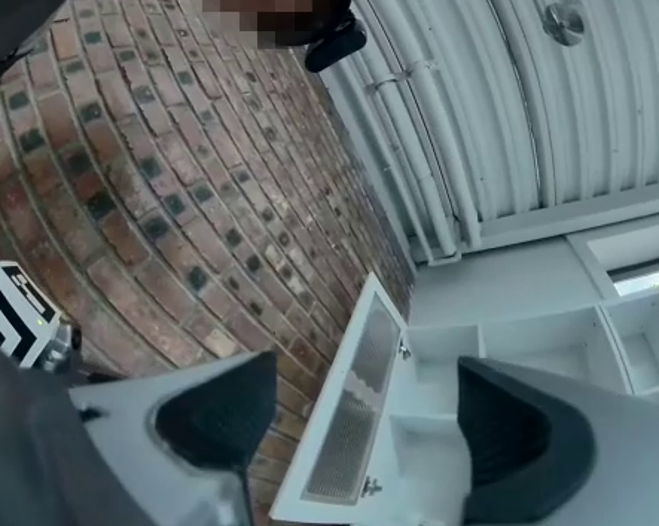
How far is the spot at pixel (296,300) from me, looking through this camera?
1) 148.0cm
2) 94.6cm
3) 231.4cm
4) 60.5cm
4) 60.5cm
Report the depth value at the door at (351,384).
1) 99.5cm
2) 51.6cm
2) 51.6cm
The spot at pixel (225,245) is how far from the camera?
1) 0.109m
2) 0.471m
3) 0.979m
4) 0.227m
2) 0.471m
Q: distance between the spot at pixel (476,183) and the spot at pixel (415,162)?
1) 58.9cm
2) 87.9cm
1) 58.9cm
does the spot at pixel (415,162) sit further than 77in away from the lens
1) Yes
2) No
2) No
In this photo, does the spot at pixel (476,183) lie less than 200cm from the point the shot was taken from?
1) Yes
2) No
1) Yes
